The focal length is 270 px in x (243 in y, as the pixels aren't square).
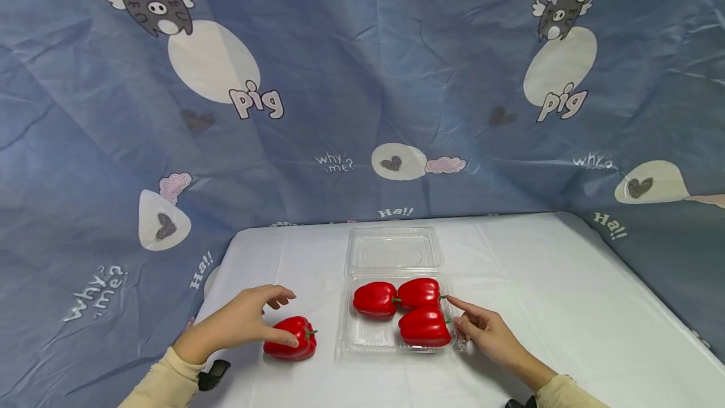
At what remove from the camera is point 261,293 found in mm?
432

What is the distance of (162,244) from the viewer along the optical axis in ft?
1.503

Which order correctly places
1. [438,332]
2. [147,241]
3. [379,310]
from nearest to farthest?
[147,241] → [438,332] → [379,310]

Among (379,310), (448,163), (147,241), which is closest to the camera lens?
(147,241)

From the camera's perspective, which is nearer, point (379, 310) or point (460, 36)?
point (460, 36)

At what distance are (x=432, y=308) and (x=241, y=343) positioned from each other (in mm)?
327

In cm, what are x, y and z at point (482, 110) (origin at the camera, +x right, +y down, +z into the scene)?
(22.7, -20.7, 54.2)

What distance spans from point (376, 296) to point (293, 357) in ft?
0.624

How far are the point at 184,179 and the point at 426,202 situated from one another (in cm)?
56.4

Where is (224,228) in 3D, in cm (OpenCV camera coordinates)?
(-37.6, 7.1, 70.1)

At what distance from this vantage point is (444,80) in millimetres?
482

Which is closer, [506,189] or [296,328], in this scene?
[296,328]

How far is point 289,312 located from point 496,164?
1.974ft

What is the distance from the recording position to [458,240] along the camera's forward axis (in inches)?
28.54

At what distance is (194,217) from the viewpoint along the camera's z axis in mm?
583

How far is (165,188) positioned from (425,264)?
583 mm

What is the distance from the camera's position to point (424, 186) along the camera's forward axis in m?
0.665

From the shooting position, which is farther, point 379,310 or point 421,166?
point 421,166

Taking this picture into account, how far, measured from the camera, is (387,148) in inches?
22.46

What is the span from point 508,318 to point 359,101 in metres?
0.564

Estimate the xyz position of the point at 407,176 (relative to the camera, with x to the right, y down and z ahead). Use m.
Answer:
(0.089, -0.071, 0.634)

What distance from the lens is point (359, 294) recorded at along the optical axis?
1.825 feet

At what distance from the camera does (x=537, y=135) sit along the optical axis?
1.951ft
